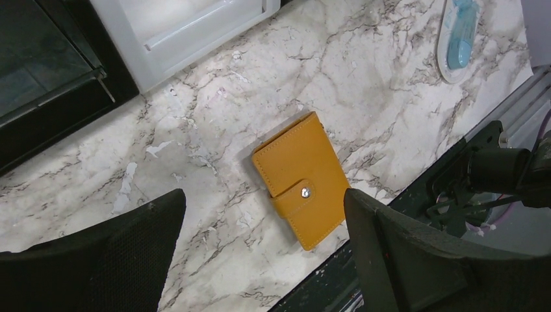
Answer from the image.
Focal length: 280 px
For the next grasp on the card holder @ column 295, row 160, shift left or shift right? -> Right
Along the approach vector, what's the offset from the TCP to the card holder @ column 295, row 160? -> 7.6cm
